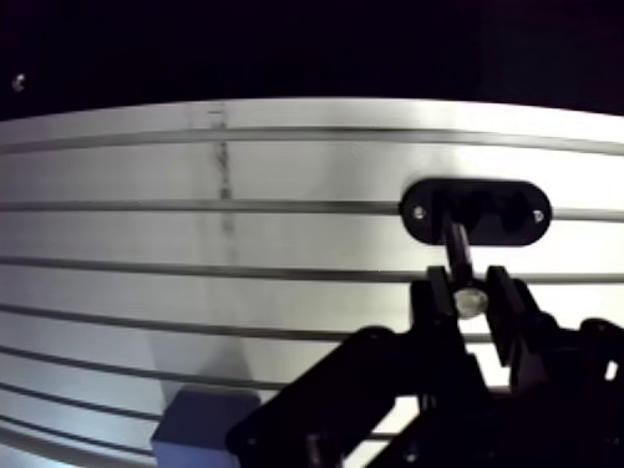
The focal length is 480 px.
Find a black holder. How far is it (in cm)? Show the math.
Location: (517, 212)
Opposite edges: (399, 209), (552, 213)
Span in the image = √((552 − 399)² + (213 − 209)²) = 153 px
True span ≈ 10.5 cm
Depth = focal length × true span ÷ span in the image = 480 × 10.5 ÷ 153 = 32.9 cm
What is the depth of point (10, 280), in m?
0.341
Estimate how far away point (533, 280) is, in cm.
34.8
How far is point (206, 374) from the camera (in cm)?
36.6
